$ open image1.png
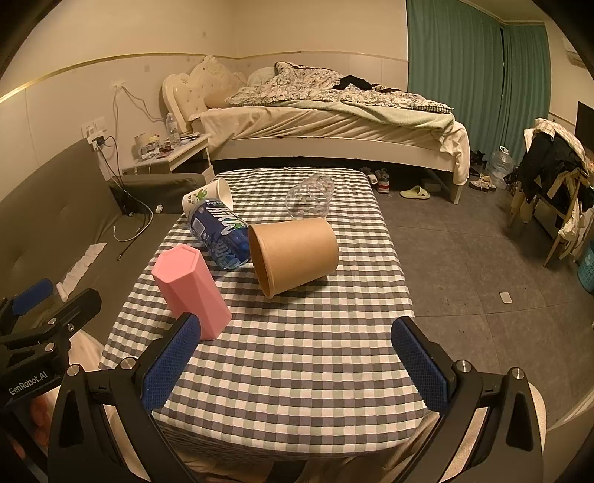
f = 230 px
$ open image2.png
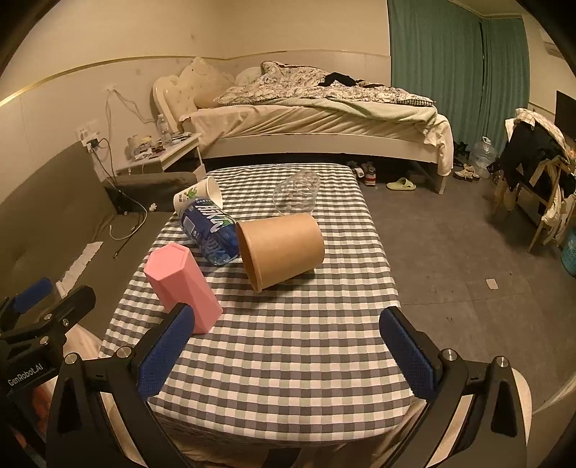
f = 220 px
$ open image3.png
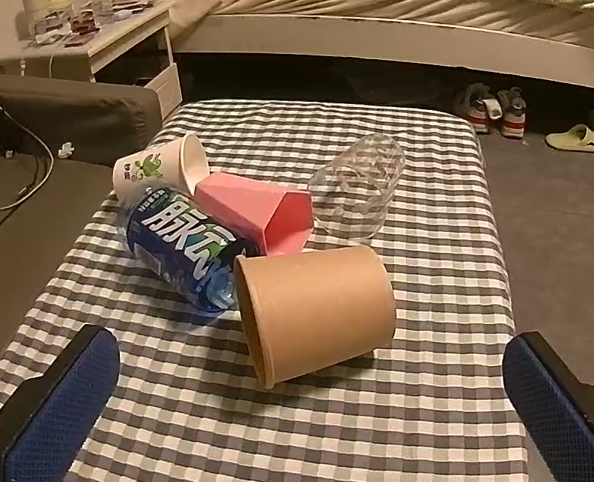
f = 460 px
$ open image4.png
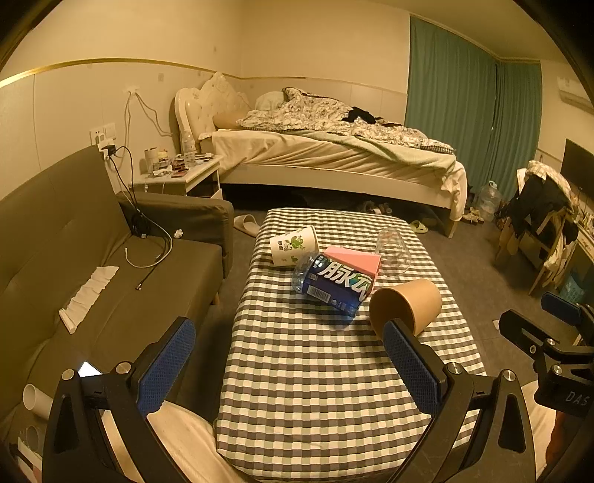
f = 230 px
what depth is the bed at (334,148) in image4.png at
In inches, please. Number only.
52.0
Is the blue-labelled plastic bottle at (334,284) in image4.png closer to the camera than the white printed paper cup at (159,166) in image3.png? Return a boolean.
true
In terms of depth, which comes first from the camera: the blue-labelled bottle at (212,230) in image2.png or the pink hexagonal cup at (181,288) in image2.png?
pink hexagonal cup
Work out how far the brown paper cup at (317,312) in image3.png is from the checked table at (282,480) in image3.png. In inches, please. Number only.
4.3
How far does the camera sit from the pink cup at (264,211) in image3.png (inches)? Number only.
14.0
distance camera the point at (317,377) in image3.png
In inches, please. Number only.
12.3
